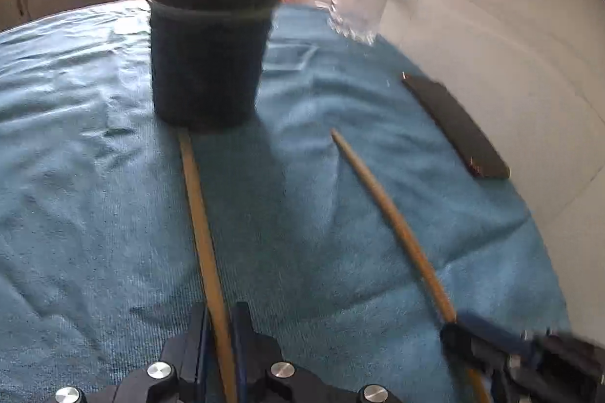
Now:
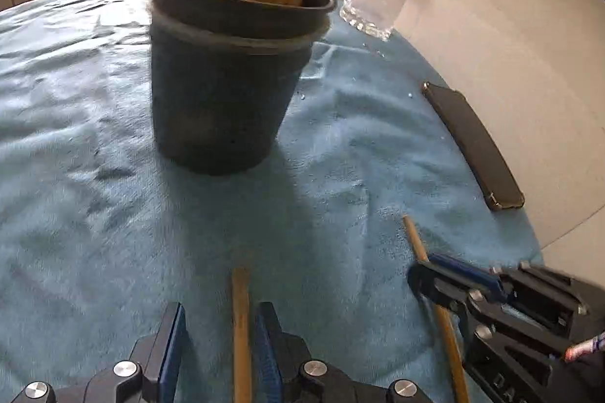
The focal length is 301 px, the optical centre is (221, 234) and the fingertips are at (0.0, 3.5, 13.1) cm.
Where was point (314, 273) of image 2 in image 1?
[285, 205]
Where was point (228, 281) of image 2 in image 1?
[210, 206]
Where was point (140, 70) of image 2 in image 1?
[145, 65]
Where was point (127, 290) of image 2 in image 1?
[122, 211]
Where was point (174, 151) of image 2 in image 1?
[168, 115]
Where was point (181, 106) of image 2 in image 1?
[172, 73]
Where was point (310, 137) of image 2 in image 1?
[287, 109]
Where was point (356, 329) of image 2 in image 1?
[328, 253]
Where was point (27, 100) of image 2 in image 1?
[50, 86]
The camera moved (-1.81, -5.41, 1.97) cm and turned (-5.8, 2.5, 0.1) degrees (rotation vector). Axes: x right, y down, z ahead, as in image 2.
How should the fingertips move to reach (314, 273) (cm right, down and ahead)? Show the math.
Match in image 1: (285, 205)
Lens distortion: small
Corrected for the turn = (285, 205) rotated by (5.8, -2.5, -0.1) degrees = (272, 174)
Disparity in y = 174 - 273 = -99 px
Pixels from centre = 174 - 234 = -60 px
Depth = (focal length * move down - pixels from centre * move ahead) / disparity = (301 * (-5.41) - (-60) * 1.97) / (-99) = (-1628.41 - (-118.2)) / (-99) = -1510.21 / (-99) = 15.3 cm
Right of the camera ≈ 4.9 cm
Down from the camera ≈ 2.1 cm
Offset = (right, down, depth) - fingertips = (4.9, 2.1, 15.3) - (0.0, 3.5, 13.1) = (4.9, -1.4, 2.2) cm
Between the fingers? no
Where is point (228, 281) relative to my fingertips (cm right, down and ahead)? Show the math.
Match in image 1: (210, 206)
Lens distortion: small
Corrected for the turn = (210, 206) rotated by (5.8, -2.5, -0.1) degrees = (196, 175)
Disparity in y = 175 - 281 = -106 px
Pixels from centre = 175 - 234 = -59 px
Depth = (focal length * move down - pixels from centre * move ahead) / disparity = (301 * (-5.41) - (-59) * 1.97) / (-106) = (-1628.41 - (-116.23)) / (-106) = -1512.18 / (-106) = 14.3 cm
Right of the camera = (x - centre x) * depth / focal length = (228 - 221) * 14.3 / 301 = 0.3 cm
Down from the camera = (y - centre y) * depth / focal length = (281 - 234) * 14.3 / 301 = 2.2 cm
Offset = (right, down, depth) - fingertips = (0.3, 2.2, 14.3) - (0.0, 3.5, 13.1) = (0.3, -1.3, 1.2) cm
Between the fingers? maybe
